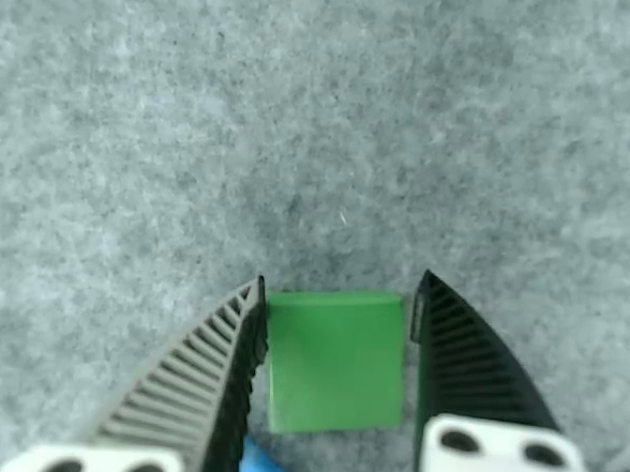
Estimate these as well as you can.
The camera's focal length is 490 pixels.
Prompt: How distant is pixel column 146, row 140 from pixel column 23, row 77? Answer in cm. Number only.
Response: 3.3

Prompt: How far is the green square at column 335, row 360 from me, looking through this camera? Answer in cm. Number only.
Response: 12.7

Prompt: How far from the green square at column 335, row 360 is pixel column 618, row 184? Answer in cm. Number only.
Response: 9.7

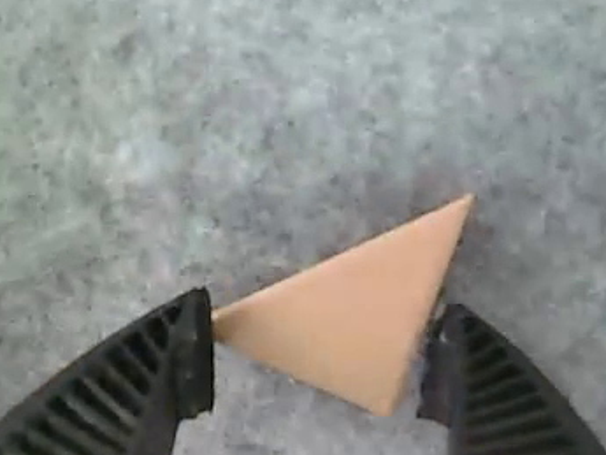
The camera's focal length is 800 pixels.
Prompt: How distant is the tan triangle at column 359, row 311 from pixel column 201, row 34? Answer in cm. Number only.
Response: 5.3

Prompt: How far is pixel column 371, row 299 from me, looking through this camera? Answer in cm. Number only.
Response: 11.7

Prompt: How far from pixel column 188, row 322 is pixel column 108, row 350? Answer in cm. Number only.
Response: 1.2

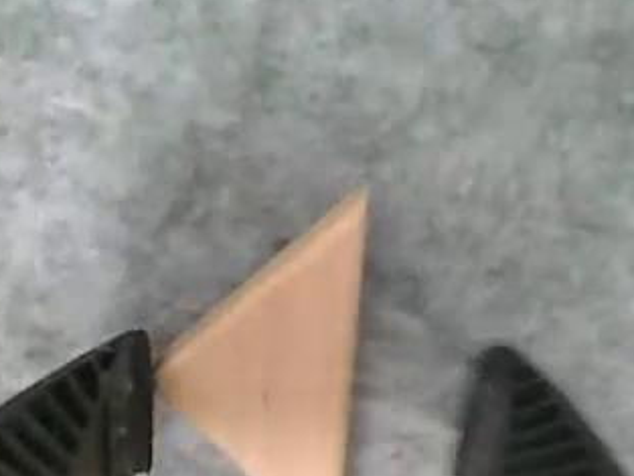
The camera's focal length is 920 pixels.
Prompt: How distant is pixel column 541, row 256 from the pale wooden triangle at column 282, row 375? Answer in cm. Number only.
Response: 3.6

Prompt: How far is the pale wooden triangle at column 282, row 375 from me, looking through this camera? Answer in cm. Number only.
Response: 11.6

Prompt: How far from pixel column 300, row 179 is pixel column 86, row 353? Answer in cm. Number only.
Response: 3.7

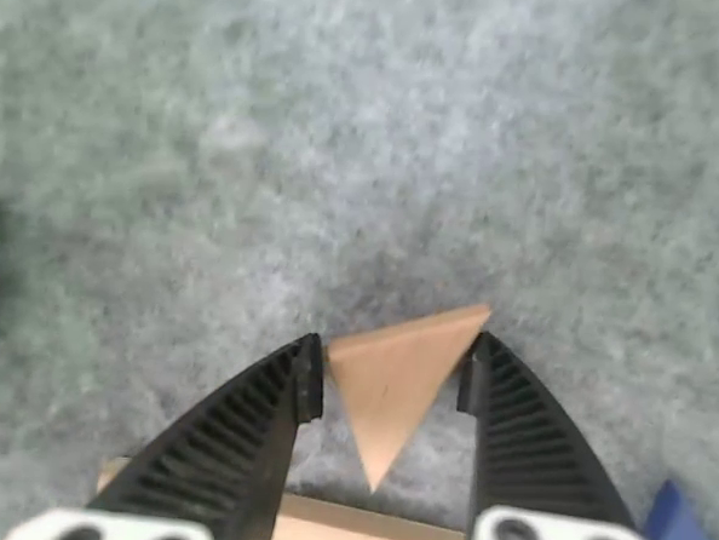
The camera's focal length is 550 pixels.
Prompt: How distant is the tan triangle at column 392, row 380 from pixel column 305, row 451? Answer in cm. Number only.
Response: 3.0

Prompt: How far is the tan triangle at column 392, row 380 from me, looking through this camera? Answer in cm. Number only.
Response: 11.7

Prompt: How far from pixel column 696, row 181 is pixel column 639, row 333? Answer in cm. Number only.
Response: 3.4

